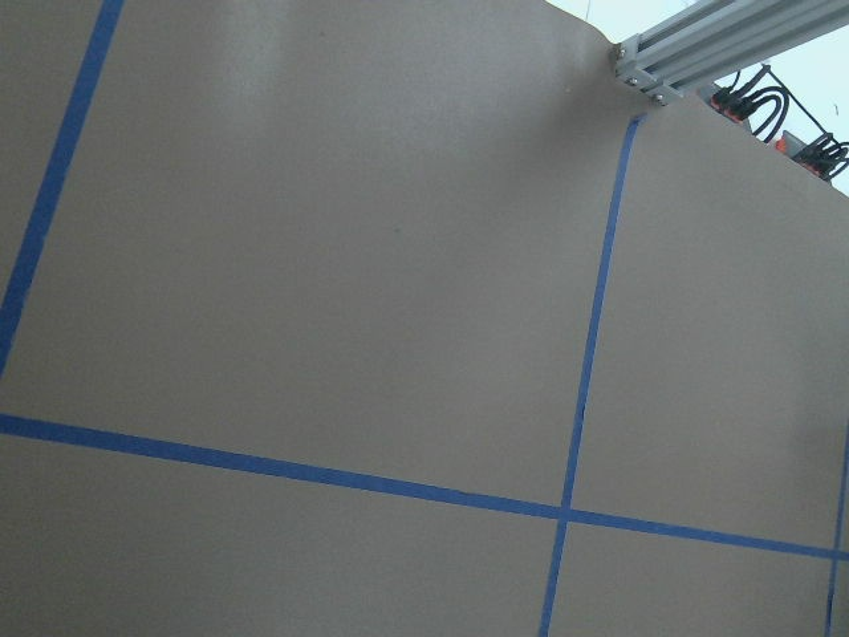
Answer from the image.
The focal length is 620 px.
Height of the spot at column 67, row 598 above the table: 0 centimetres
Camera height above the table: 39 centimetres
